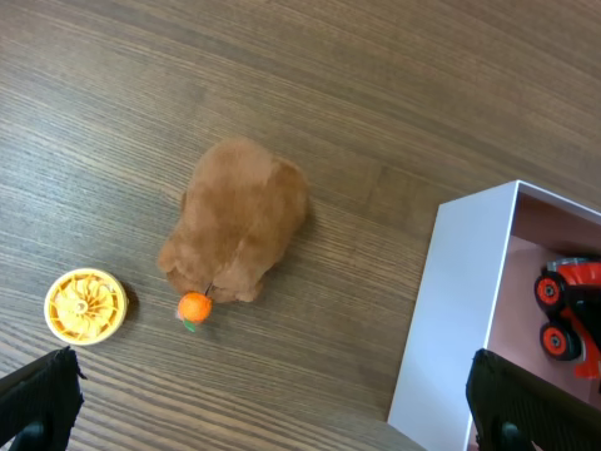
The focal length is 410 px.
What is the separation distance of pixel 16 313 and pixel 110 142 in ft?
0.461

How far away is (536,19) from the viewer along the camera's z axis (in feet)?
1.421

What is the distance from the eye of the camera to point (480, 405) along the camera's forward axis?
92 mm

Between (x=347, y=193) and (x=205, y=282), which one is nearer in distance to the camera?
(x=205, y=282)

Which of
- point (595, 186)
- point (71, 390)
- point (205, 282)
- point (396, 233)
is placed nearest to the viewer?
point (71, 390)

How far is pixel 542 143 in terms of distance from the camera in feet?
1.345

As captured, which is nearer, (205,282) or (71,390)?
(71,390)

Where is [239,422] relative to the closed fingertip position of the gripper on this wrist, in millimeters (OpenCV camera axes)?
(-39, 113, 204)

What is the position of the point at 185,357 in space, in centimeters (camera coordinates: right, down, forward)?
(-8.5, 9.8, 29.6)

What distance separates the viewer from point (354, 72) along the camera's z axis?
369 millimetres

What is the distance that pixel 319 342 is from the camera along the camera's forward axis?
1.060 feet

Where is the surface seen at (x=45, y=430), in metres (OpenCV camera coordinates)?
(-0.052, 0.042, 0.080)

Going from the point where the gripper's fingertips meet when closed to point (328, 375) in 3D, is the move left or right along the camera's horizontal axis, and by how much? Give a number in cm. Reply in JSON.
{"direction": "right", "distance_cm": 2.8}

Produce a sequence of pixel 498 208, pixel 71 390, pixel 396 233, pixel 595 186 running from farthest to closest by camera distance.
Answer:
pixel 595 186, pixel 396 233, pixel 498 208, pixel 71 390

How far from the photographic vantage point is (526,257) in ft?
1.257

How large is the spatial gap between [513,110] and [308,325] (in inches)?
11.42

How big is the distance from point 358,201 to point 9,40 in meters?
0.303

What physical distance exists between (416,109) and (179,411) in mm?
322

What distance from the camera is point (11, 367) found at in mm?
266

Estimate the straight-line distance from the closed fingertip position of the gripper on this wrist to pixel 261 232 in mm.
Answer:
147

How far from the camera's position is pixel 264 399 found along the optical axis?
0.306 meters

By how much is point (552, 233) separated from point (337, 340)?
19.8 centimetres

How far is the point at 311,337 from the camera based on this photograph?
0.322 metres

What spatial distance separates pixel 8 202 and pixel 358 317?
27.9 centimetres

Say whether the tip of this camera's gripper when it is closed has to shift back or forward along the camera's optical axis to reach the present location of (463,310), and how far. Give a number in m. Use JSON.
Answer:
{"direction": "forward", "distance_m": 0.182}

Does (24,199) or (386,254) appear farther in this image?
(386,254)

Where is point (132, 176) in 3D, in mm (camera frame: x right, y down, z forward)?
(-129, -38, 305)
